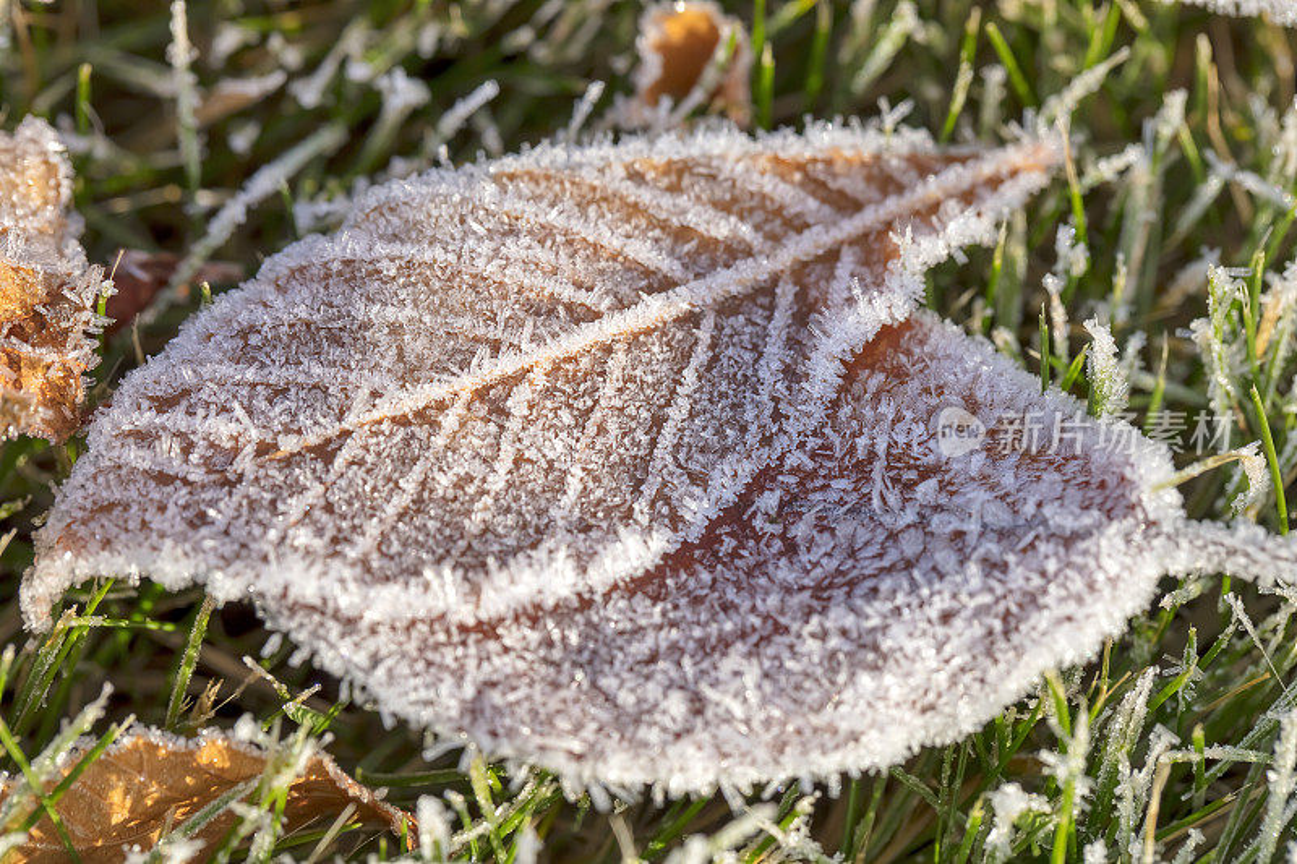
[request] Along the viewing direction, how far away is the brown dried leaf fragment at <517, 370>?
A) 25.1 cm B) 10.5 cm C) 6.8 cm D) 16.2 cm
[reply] B
